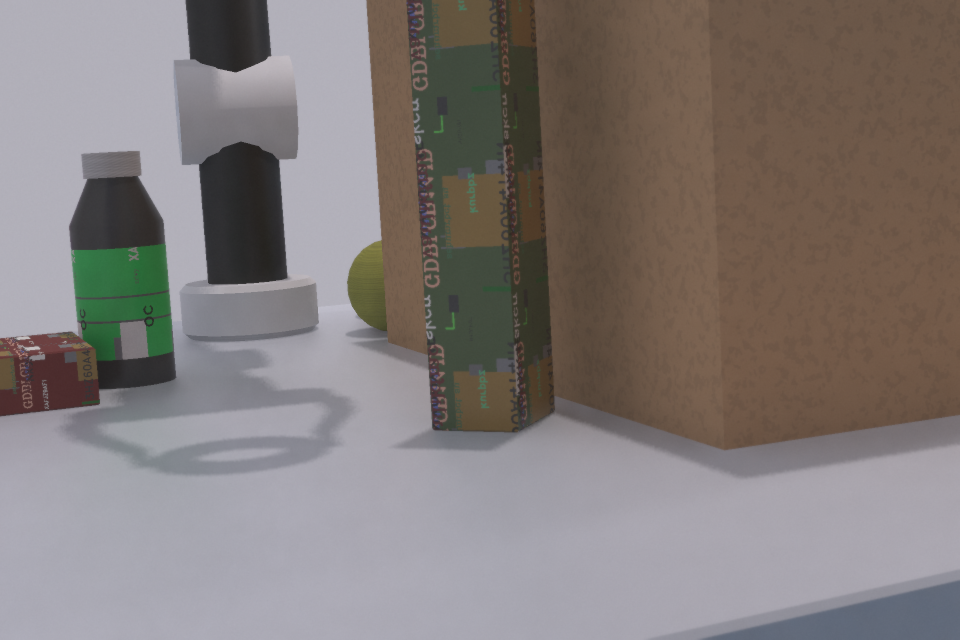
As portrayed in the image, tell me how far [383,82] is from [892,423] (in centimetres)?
39.6

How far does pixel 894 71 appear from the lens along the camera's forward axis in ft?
1.756

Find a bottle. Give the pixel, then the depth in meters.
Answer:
(121, 274), 0.742 meters

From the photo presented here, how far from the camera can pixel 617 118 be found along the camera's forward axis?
0.573 m

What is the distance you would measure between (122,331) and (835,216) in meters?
0.383

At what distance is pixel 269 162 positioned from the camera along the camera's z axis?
3.059 ft

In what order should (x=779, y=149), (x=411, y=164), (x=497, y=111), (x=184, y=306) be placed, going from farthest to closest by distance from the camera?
1. (x=184, y=306)
2. (x=411, y=164)
3. (x=497, y=111)
4. (x=779, y=149)

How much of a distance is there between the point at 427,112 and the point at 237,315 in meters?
0.375

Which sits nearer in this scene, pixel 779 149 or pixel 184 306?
pixel 779 149

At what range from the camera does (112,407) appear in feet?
2.265

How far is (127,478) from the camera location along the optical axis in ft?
1.741

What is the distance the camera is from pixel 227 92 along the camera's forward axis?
2.981 feet

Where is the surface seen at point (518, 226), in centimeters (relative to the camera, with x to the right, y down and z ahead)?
(1.5, -3.7, 57.5)

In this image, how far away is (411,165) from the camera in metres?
0.803

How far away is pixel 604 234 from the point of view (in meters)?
0.593

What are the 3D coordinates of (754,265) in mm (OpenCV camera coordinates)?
(99, -20, 520)

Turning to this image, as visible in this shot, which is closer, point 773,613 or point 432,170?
point 773,613

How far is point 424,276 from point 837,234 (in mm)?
162
